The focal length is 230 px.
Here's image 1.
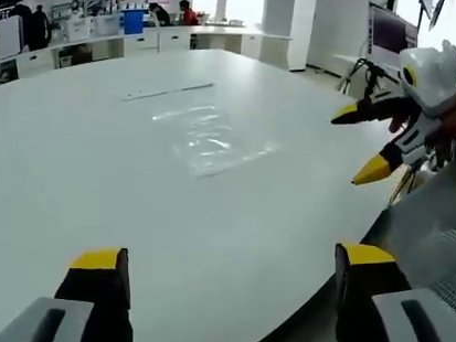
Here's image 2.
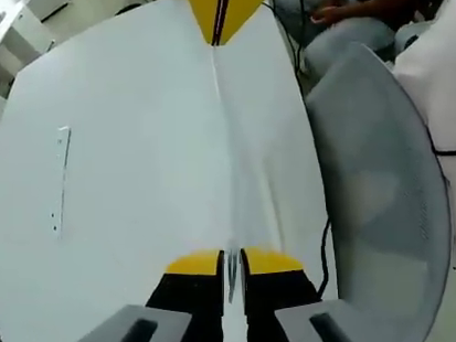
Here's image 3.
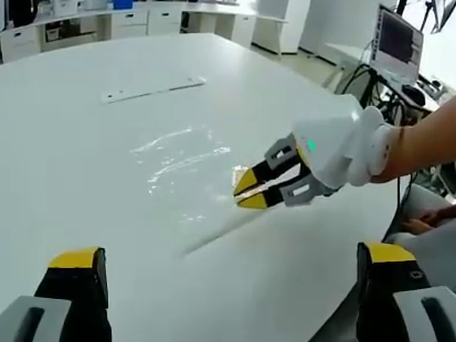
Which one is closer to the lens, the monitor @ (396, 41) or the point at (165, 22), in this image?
The monitor @ (396, 41).

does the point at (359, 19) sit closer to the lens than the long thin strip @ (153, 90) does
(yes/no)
No.

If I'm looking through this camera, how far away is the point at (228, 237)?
0.297 m.

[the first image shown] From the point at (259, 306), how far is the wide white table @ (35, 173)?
0.376 m.

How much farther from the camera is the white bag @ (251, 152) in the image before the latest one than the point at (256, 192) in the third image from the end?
0.083 m.

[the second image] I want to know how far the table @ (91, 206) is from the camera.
0.446 m.

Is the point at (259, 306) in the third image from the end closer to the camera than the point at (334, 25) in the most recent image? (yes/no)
Yes.

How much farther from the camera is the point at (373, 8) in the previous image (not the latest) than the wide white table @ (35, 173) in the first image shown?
0.293 m.

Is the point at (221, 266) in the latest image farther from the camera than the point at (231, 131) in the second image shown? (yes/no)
No.

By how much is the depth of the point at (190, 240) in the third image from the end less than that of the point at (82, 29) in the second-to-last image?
1.752 m.

